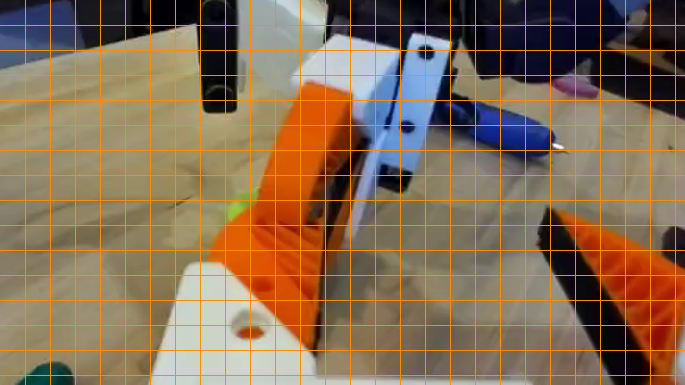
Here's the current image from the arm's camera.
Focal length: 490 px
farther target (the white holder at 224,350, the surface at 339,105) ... the surface at 339,105
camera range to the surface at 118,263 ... 355 millimeters
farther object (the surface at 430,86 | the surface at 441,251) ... the surface at 441,251
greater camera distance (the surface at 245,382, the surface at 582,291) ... the surface at 582,291
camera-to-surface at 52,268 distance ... 339 millimeters
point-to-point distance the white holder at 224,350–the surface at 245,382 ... 12 millimeters
